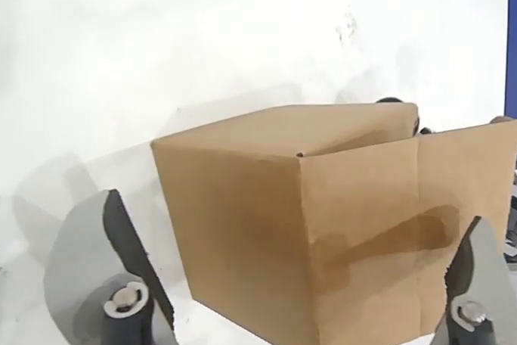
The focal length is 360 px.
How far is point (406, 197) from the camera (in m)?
0.120
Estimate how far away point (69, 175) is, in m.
0.127
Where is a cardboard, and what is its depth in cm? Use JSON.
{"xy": [320, 227], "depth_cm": 10.7}
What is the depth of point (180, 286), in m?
0.172
